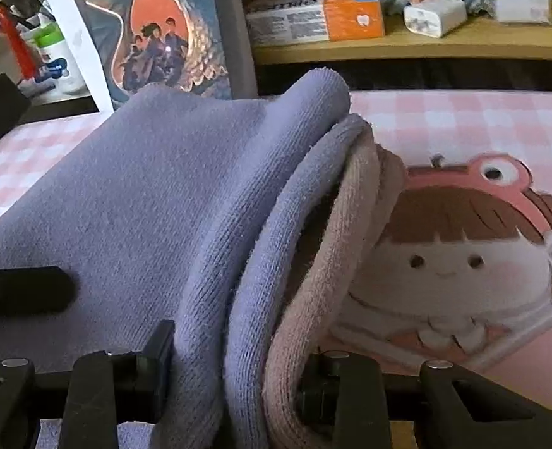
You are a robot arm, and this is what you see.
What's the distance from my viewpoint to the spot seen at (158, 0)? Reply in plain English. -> 400 mm.
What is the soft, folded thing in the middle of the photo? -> It looks like a folded piece of cloth, possibly a towel.
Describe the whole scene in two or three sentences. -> A thick folded cloth, bluish-purple with a brownish-pink part on its right, stands up close to the camera with black gripper parts around it. Behind it is a pink and white checked surface with a cartoon face printed on it. At the back there are a picture-covered item leaning upright and a wooden shelf with small boxes.
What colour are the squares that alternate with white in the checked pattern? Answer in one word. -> Pink
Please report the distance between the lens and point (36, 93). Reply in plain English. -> The camera is 654 mm from point (36, 93).
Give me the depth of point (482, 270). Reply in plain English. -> It's roughly 261 mm from the lens.
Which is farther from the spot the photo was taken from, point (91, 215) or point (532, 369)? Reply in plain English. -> Point (532, 369).
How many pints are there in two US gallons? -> 16 pints
